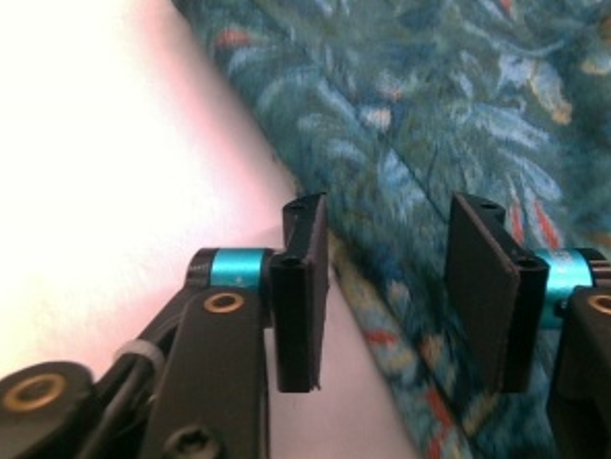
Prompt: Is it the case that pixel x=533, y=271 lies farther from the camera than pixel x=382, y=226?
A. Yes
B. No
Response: B

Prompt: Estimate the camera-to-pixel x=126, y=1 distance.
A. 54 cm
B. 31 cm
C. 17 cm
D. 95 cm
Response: C

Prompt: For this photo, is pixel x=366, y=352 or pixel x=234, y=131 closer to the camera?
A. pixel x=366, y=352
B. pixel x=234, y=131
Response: A

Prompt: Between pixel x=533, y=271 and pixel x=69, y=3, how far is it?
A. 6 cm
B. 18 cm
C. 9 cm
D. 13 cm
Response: B

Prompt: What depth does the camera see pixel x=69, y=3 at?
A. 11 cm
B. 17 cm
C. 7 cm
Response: B

